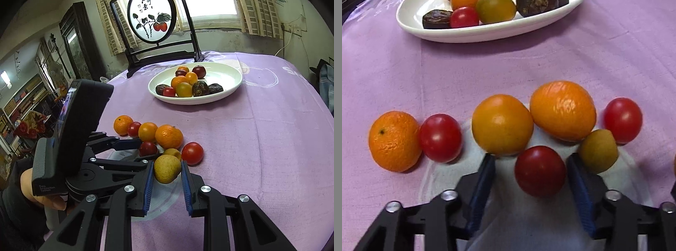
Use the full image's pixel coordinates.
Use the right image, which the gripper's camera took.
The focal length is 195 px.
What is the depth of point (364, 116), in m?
0.140
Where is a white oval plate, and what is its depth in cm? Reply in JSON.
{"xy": [565, 10], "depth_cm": 16.2}
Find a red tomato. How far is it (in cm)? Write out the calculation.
Position in the image: (540, 170)
Edge pixels: (514, 172), (566, 172)
Span in pixels = 566 - 514 = 52 px
True span ≈ 2.8 cm
Distance from the camera = focal length * true span / span in pixels = 195 * 2.8 / 52 = 10.5 cm
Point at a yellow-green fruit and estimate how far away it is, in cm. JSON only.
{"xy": [598, 151], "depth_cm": 10.3}
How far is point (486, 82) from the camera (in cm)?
15.9
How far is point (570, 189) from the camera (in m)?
0.114
